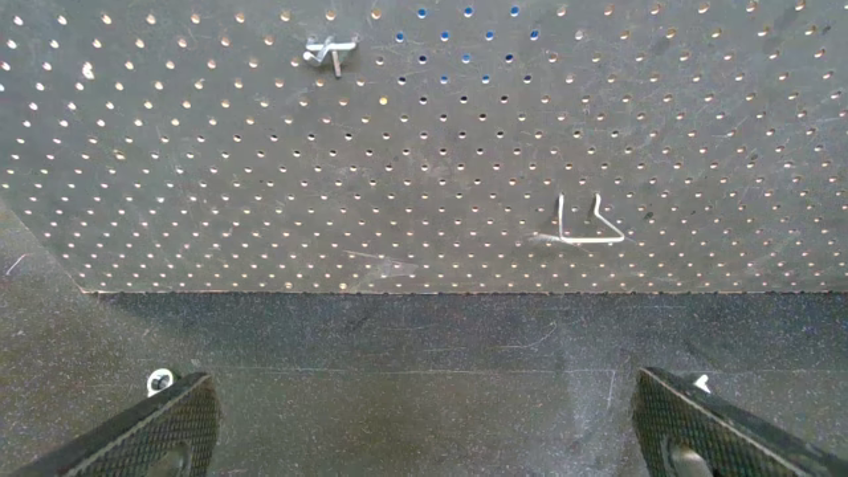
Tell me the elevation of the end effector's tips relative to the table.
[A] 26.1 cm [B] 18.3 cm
A
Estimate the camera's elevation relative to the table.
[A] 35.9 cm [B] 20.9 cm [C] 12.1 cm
A
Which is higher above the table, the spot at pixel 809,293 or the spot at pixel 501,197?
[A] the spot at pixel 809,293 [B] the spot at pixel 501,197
B
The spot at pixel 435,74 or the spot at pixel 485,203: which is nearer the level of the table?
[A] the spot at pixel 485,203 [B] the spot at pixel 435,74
A
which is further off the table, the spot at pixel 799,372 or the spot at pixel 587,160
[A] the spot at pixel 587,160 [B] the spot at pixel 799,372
A
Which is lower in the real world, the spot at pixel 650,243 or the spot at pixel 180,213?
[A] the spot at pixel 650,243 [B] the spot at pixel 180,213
A
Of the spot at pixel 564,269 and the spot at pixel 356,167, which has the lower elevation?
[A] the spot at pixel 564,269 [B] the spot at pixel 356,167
A
